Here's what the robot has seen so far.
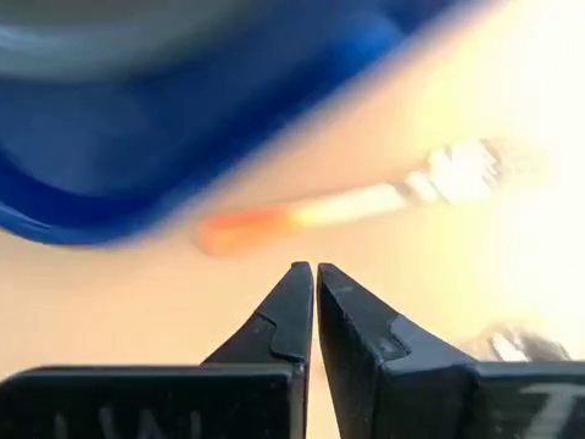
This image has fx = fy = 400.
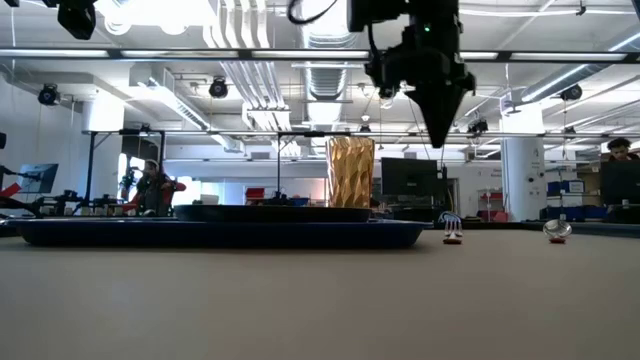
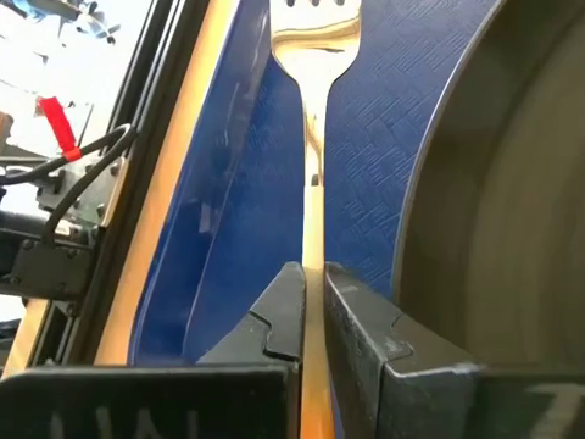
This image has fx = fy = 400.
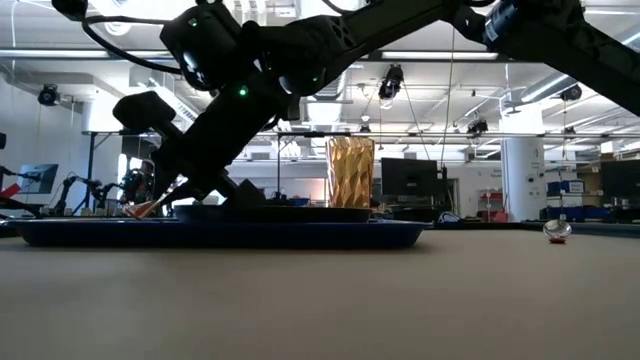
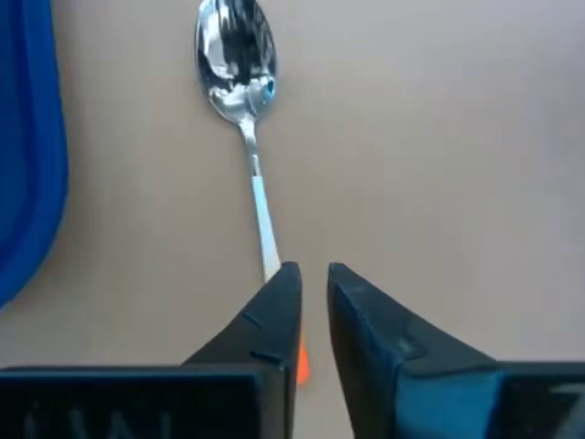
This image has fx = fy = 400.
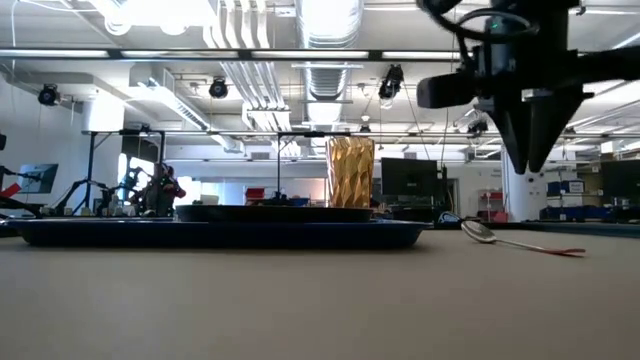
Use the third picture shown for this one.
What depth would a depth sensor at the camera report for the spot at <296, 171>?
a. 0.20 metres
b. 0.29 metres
a
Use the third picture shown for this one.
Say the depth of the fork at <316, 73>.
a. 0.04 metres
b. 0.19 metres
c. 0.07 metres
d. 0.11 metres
d
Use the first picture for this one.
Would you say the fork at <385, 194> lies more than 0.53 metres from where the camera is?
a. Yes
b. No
b
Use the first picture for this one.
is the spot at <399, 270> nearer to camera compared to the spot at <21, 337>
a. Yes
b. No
b
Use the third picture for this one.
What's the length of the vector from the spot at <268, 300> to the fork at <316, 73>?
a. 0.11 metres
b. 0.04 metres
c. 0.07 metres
c
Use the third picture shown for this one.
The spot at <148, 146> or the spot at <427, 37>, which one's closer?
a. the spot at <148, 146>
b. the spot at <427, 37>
b
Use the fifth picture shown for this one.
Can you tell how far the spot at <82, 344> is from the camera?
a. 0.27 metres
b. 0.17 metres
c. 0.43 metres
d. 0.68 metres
b
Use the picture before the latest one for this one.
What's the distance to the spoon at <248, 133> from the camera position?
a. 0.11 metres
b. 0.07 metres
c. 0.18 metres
c
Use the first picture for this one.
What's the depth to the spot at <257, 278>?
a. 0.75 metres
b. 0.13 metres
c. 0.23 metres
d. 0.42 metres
c
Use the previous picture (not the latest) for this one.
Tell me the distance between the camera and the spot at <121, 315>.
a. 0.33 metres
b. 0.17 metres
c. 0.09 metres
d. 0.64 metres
b
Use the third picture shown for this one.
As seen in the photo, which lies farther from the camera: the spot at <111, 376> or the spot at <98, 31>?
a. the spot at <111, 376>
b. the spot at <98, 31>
b
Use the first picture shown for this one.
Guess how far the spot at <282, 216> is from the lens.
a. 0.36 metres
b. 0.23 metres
b
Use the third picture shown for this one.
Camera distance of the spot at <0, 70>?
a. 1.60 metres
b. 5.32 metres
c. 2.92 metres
c
